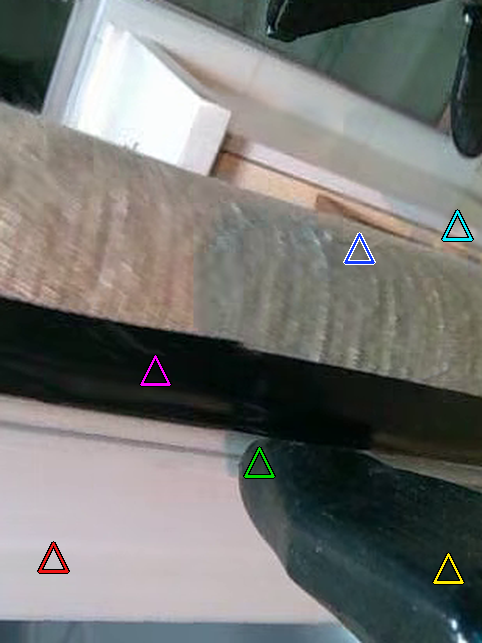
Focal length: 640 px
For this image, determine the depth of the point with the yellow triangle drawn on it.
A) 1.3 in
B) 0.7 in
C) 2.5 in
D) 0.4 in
C)
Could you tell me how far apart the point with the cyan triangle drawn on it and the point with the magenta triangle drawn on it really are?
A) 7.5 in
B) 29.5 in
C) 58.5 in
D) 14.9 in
B)
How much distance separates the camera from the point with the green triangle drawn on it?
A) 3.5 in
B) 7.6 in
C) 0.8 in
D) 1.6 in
A)
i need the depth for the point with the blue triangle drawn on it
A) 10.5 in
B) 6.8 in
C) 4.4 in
C)
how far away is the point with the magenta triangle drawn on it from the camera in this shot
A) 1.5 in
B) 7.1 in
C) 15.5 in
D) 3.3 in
D)
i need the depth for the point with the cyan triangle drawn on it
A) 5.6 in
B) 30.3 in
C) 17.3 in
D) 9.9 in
B)
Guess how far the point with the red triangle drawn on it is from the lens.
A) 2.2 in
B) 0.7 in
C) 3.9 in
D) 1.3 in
C)
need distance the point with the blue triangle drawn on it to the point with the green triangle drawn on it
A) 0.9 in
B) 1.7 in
B)
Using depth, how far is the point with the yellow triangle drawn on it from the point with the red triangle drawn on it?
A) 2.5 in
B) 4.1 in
A)
